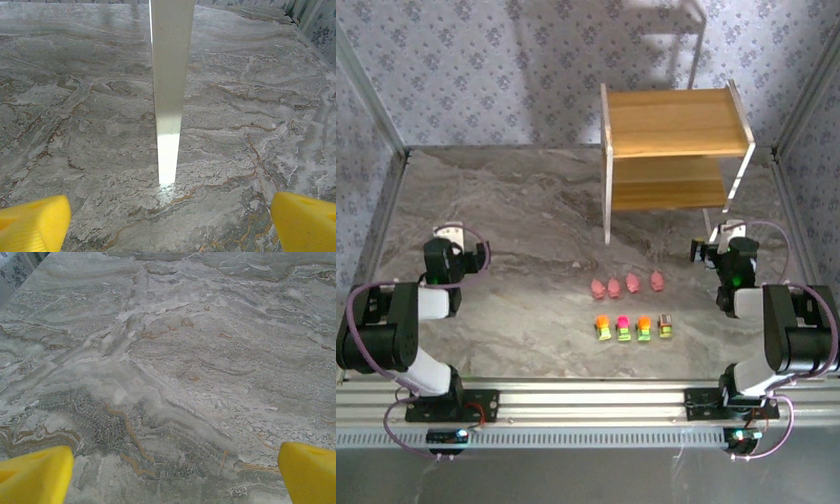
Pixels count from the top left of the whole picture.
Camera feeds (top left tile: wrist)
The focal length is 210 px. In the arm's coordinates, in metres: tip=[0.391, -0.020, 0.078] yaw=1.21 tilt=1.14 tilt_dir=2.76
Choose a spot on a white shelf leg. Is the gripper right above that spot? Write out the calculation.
White shelf leg: pixel (169, 78)
Where the gripper would land: (168, 235)
Error right in the image ≈ -0.001 m
Error up in the image ≈ 0.029 m
Image right, in the arm's axes = (cos(yaw), sin(yaw)) = (cos(1.21), sin(1.21)) = (0.353, 0.936)
Image up, in the arm's axes = (-sin(yaw), cos(yaw)) = (-0.936, 0.353)
Move = error right × image right + error up × image up = -0.001 × (0.353, 0.936) + 0.029 × (-0.936, 0.353) = (-0.027, 0.009) m
Target = tip + move = (0.391, -0.020) + (-0.027, 0.009) = (0.364, -0.011) m
Length of the move = √((-0.027)² + 0.009²) = 0.028 m
Lined up (within 0.02 m)? 0.028 ≥ 0.02, so no
